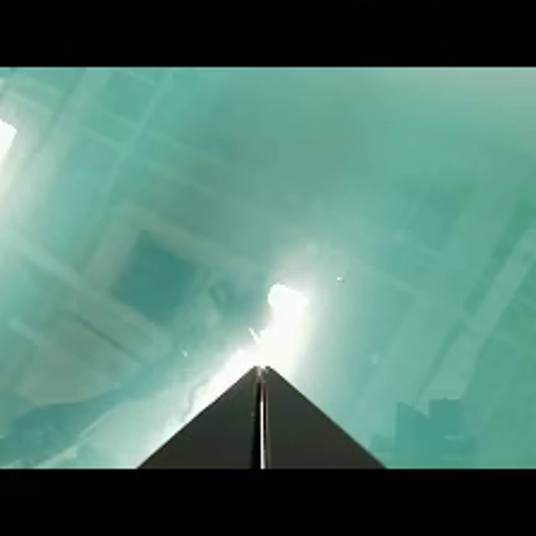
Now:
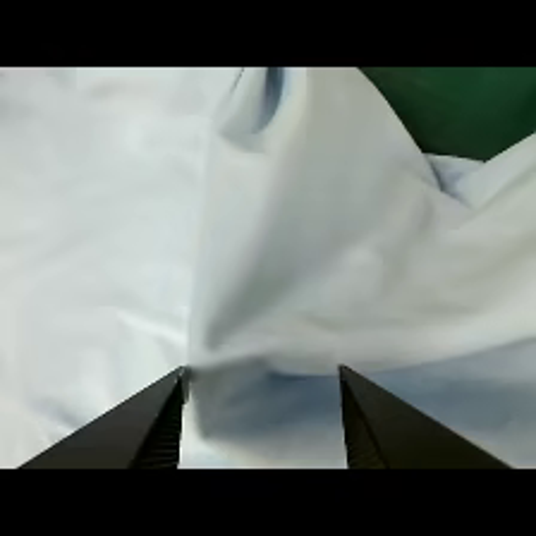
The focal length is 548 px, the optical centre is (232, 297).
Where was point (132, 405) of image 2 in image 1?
on the gripper
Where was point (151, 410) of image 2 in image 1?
on the gripper
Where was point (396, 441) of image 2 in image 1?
on the gripper
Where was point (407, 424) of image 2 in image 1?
on the gripper
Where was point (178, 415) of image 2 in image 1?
on the gripper
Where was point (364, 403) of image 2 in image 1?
on the gripper
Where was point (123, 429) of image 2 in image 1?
on the gripper
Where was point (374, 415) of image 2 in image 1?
on the gripper
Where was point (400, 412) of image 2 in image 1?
on the gripper
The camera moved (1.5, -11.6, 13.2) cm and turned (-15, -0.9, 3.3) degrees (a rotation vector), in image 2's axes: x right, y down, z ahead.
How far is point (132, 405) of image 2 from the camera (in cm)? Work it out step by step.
In image 1: it moves with the camera, so can't triangulate
Depth ≈ 13.6 cm
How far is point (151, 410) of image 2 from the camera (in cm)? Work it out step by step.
In image 1: it moves with the camera, so can't triangulate
Depth ≈ 13.4 cm
